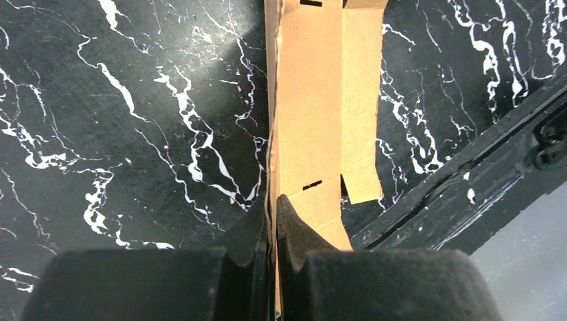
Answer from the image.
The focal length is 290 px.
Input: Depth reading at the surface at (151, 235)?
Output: 298 millimetres.
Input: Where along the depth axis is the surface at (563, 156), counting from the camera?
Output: 425 millimetres.
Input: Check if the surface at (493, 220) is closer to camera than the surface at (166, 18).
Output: No.
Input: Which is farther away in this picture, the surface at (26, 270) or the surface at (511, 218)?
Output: The surface at (511, 218).
